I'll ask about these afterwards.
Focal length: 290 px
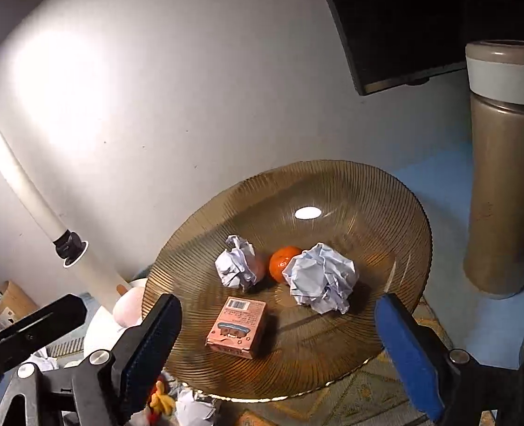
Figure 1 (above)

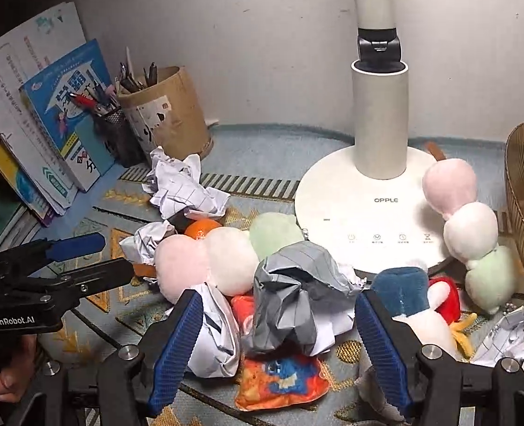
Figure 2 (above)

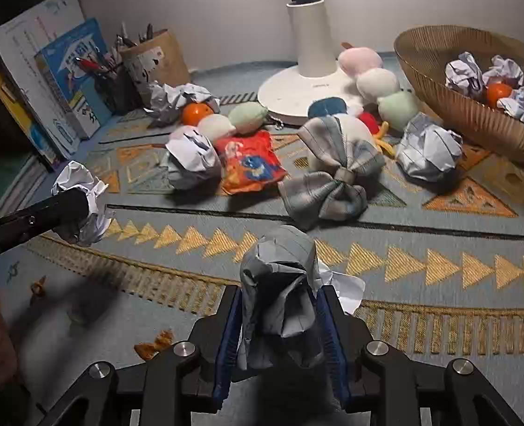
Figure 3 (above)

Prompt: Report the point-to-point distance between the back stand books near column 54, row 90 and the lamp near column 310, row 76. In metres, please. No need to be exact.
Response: 0.44

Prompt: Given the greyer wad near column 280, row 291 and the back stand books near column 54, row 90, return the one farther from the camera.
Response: back stand books

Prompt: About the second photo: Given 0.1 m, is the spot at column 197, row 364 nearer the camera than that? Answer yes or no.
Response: No

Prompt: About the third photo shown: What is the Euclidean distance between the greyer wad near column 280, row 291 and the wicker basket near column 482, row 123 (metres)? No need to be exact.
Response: 0.19

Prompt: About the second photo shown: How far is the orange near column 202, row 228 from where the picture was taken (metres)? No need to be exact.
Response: 0.22

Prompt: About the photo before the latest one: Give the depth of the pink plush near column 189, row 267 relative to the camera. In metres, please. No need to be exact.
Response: 0.19

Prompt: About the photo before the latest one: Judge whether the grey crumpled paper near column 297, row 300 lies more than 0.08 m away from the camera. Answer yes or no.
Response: Yes

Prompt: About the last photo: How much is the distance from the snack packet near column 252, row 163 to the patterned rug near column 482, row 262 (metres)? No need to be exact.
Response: 0.20

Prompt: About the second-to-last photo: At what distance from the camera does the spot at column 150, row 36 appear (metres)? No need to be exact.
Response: 0.32

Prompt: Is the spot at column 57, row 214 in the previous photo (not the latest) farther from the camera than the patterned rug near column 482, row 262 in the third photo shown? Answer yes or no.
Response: Yes

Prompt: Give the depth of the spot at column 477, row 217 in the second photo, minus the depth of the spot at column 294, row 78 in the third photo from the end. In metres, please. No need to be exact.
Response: -0.15

